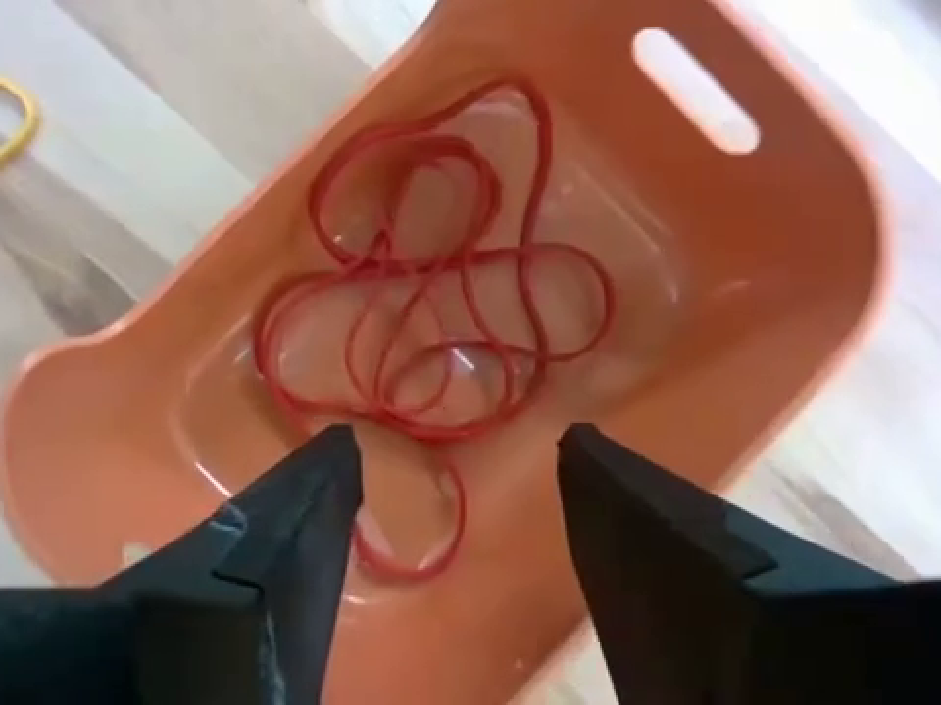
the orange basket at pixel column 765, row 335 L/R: right
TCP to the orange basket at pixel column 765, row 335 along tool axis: 3cm
